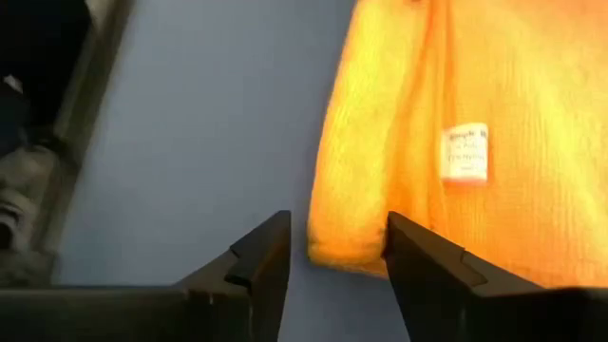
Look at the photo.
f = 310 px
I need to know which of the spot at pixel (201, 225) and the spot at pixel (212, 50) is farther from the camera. Looking at the spot at pixel (201, 225) and the spot at pixel (212, 50), the one further back is the spot at pixel (212, 50).
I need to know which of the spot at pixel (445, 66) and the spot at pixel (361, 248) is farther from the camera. Looking at the spot at pixel (445, 66) and the spot at pixel (361, 248), the one further back is the spot at pixel (445, 66).
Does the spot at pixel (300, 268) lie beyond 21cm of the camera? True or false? false
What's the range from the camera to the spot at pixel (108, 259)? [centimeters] The range from the camera to the spot at pixel (108, 259) is 11.7cm.
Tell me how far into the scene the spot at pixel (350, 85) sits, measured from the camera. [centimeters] The depth at the spot at pixel (350, 85) is 11.2cm.
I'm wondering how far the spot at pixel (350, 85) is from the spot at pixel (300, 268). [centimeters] The 3D distance between the spot at pixel (300, 268) and the spot at pixel (350, 85) comes to 7.1cm.
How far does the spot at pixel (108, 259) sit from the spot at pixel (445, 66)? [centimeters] In the real scene, the spot at pixel (445, 66) and the spot at pixel (108, 259) are separated by 15.3cm, point to point.
